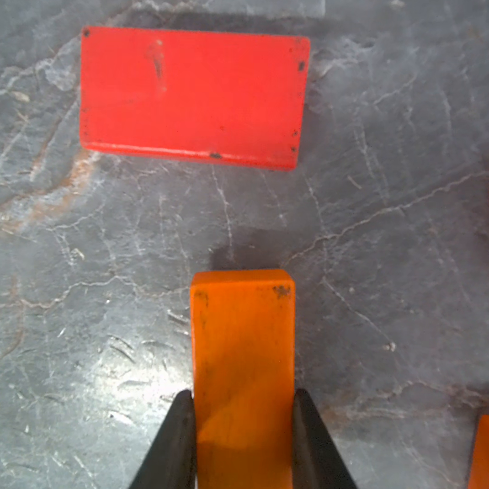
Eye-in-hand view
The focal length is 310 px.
The overall length of the red block at column 184, row 94 works out to 6.1 cm.
The narrow orange block at column 242, row 311 and the red block at column 184, row 94 sit about 5.7 cm from each other.
